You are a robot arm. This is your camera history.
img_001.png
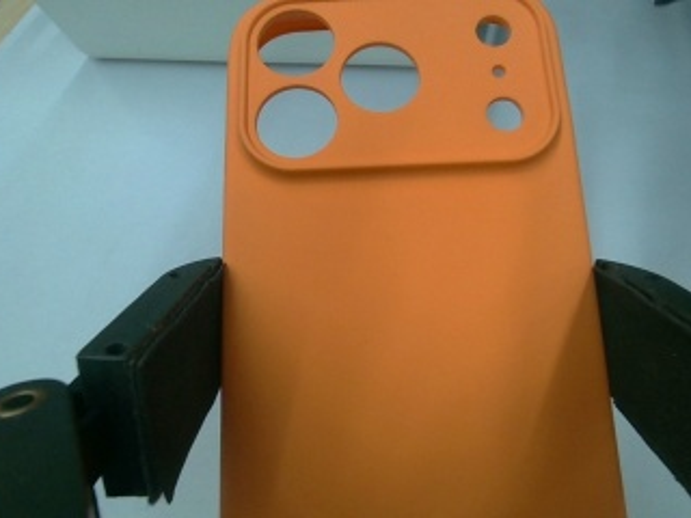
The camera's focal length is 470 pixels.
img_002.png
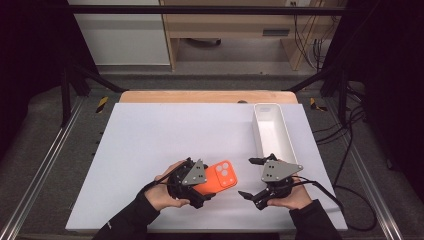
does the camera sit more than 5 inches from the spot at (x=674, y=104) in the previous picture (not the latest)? Yes.
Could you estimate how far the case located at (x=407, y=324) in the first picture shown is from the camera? Approx. 3.2 inches.
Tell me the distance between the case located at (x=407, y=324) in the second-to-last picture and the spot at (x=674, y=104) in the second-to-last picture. Approx. 8.3 inches.
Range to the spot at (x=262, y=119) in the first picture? Approx. 10.4 inches.
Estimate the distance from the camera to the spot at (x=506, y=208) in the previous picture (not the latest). Approx. 3.3 inches.
